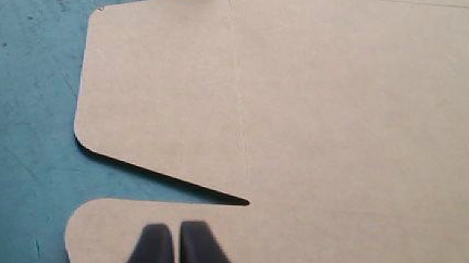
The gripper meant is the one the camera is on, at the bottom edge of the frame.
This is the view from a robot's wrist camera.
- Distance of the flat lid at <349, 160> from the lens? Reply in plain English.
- The flat lid at <349, 160> is at a depth of 31.8 cm.
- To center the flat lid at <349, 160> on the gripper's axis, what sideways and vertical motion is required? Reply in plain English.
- To center the flat lid at <349, 160> on the tool axis, the gripper moves 10.6 cm to the right and 6.2 cm down.
